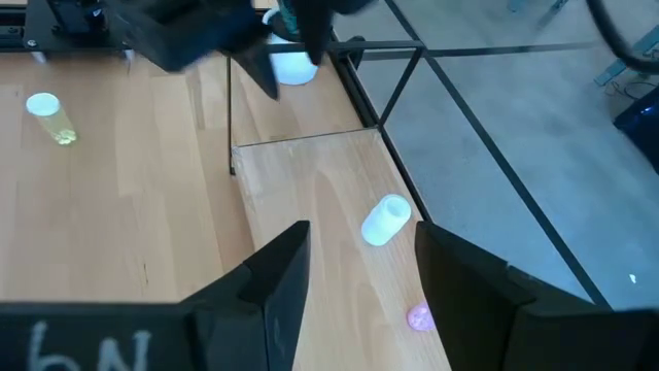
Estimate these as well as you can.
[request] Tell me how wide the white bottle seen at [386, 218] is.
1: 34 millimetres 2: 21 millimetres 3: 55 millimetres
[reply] 1
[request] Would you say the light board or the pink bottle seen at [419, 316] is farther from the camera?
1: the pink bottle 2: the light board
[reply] 2
